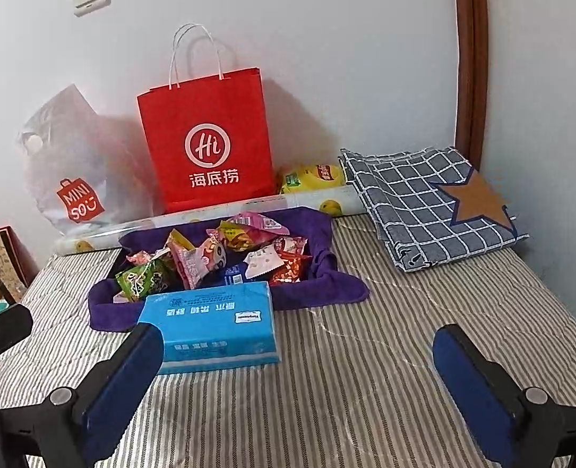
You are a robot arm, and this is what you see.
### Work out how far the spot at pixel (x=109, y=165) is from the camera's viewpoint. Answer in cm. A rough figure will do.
around 54 centimetres

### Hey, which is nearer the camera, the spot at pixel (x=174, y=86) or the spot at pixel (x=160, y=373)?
the spot at pixel (x=160, y=373)

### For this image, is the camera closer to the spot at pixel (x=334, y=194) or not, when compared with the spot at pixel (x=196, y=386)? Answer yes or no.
no

